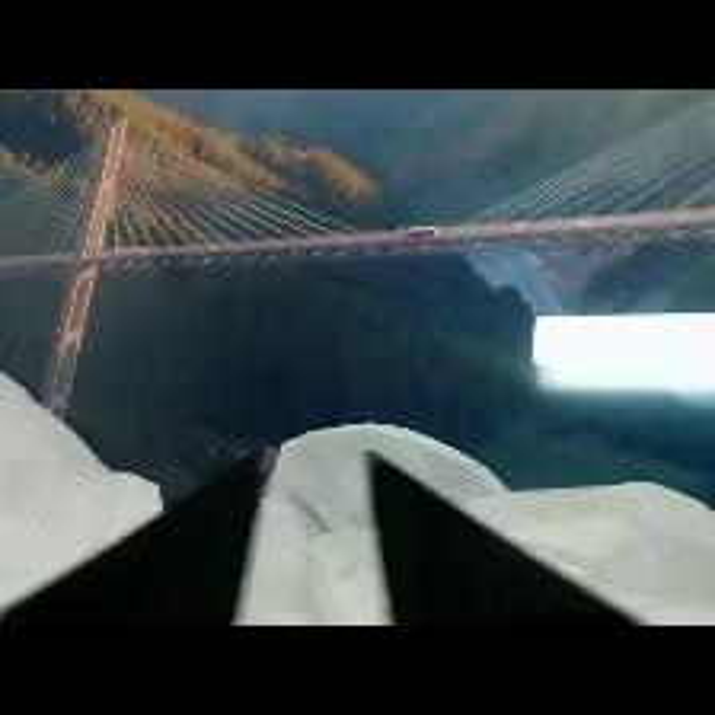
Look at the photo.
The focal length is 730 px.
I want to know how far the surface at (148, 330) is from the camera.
Its depth is about 68.1 centimetres.
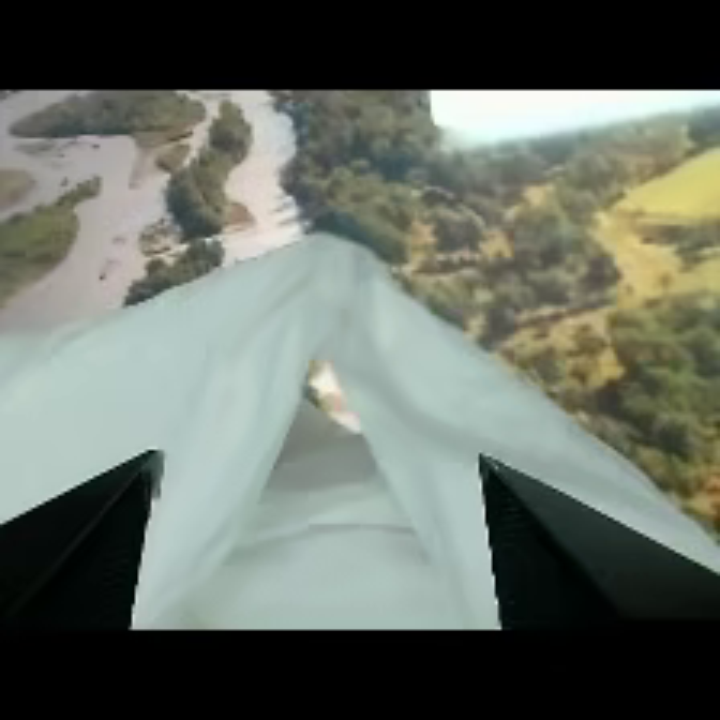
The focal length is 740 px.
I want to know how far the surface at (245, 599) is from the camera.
Its depth is about 35.7 centimetres.
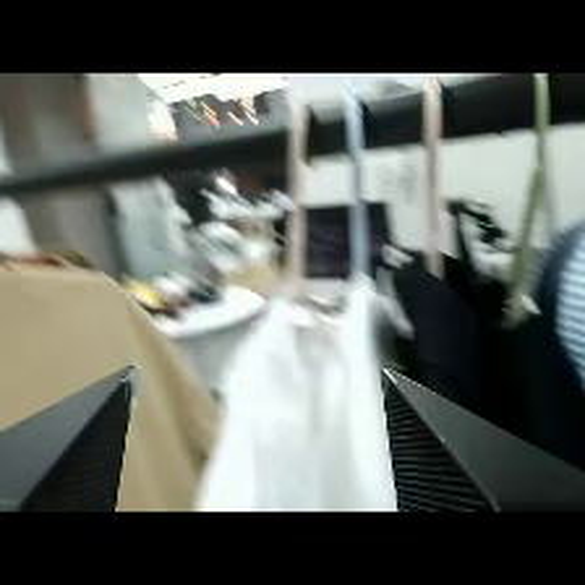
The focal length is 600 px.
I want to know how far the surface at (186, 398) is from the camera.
Its depth is about 72.0 centimetres.
